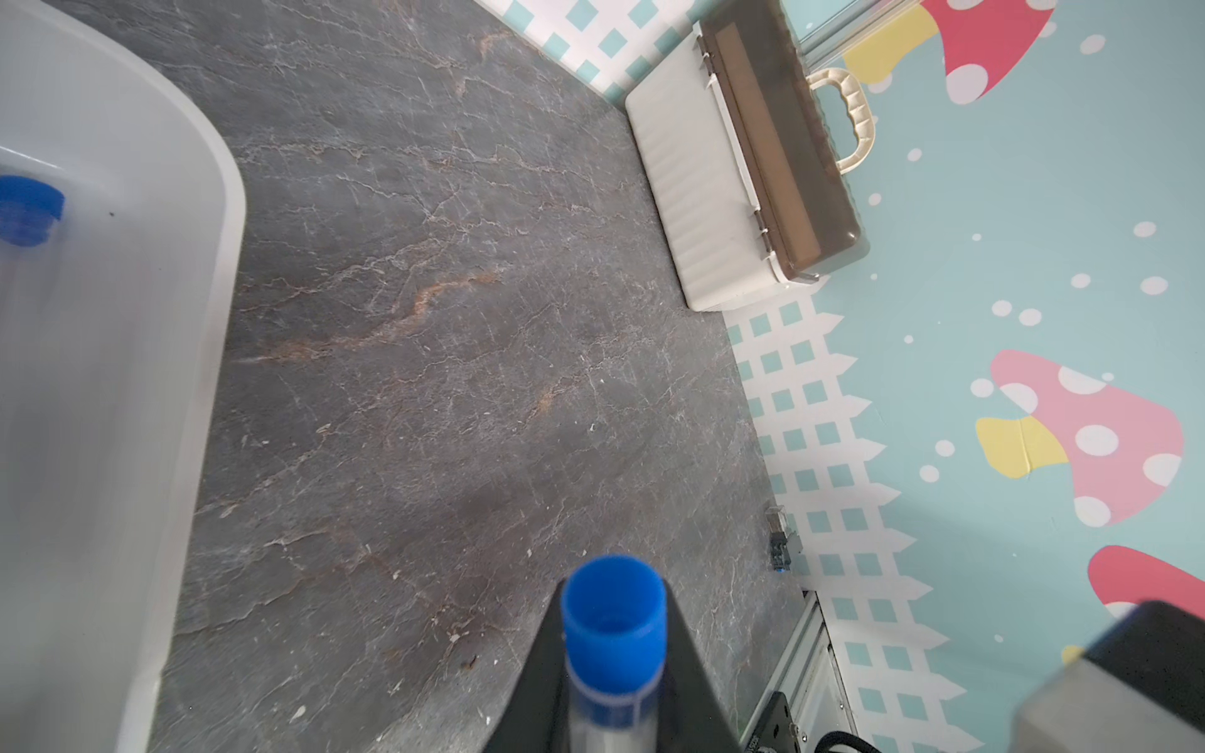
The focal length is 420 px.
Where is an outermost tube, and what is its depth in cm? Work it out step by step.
Pixel: (612, 597)
Edge pixels: (563, 625), (666, 625)
Apparent size = 666 - 563 = 103 px
Actual size: about 1.7 cm
Depth = focal length * actual size / apparent size = 420 * 1.7 / 103 = 6.9 cm
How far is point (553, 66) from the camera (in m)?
0.483
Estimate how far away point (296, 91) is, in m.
0.247
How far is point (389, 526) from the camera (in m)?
0.221
